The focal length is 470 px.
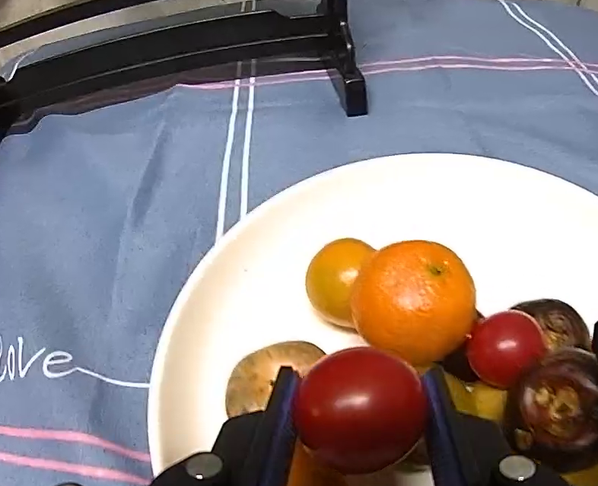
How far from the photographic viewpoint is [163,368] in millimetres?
172

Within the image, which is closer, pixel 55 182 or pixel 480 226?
pixel 480 226

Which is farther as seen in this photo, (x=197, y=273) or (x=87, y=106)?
(x=87, y=106)

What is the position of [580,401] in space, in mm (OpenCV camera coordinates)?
(83, 48, 116)

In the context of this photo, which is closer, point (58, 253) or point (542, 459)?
point (542, 459)

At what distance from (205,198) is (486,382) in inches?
7.77

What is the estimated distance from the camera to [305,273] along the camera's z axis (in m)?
0.223

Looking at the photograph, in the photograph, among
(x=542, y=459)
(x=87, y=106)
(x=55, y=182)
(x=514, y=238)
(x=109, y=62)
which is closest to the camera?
(x=542, y=459)

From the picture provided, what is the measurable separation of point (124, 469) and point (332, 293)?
114 millimetres

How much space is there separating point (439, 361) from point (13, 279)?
246 mm

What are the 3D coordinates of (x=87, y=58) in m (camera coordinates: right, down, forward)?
(-0.186, -0.157, 0.351)

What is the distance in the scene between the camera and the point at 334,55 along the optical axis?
364mm

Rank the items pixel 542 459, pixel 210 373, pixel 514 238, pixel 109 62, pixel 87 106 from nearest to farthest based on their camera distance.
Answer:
pixel 542 459 → pixel 210 373 → pixel 514 238 → pixel 109 62 → pixel 87 106

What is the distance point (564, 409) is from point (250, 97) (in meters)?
0.332

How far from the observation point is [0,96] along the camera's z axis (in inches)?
13.84

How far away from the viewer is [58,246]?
0.264 metres

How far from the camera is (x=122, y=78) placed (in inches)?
14.40

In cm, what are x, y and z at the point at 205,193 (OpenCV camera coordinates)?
(-5.9, -3.1, 29.0)

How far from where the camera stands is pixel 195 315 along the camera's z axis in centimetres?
19.3

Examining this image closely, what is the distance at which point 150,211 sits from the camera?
0.277m

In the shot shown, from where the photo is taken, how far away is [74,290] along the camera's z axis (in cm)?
24.0

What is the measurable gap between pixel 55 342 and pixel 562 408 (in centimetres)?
22.1

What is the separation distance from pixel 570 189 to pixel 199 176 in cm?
22.7
